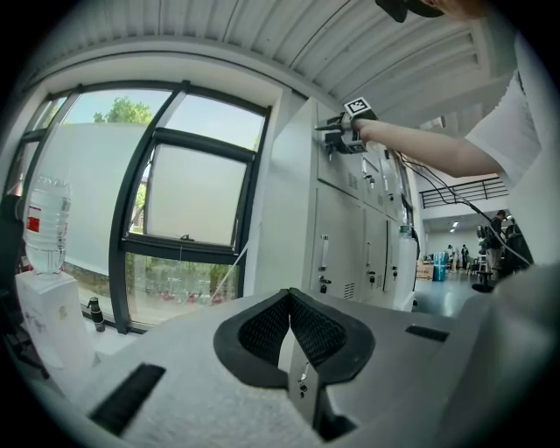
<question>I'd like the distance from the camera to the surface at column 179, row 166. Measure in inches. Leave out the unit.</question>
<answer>34.4</answer>
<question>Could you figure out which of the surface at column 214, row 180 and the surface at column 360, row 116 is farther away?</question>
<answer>surface at column 214, row 180</answer>
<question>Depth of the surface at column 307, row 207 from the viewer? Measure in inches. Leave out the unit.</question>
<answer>15.2</answer>
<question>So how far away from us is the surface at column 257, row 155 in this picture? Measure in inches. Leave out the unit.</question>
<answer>40.8</answer>
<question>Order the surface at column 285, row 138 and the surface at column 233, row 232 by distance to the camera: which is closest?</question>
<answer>surface at column 285, row 138</answer>
